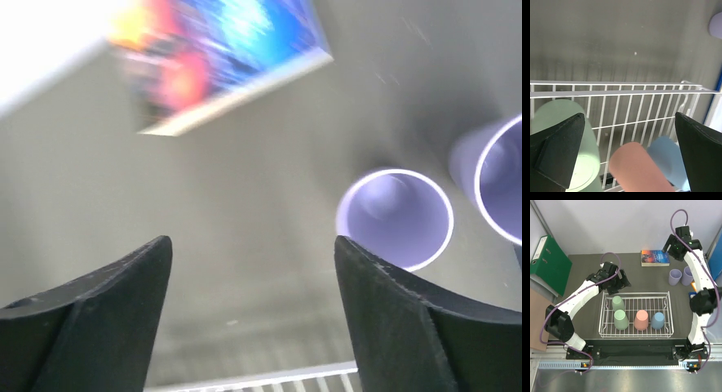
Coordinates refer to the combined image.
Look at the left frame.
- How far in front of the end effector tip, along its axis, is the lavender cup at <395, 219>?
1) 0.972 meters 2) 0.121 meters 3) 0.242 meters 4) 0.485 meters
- 2
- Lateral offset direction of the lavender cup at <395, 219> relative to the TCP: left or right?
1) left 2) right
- 2
